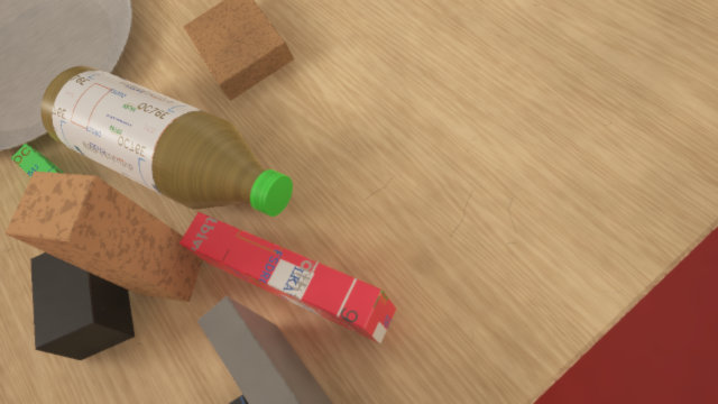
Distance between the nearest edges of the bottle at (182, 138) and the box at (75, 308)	5.1 cm
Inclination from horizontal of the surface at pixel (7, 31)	0 degrees
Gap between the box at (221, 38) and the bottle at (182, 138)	3.4 cm
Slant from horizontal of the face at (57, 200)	0 degrees
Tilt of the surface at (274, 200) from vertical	0 degrees
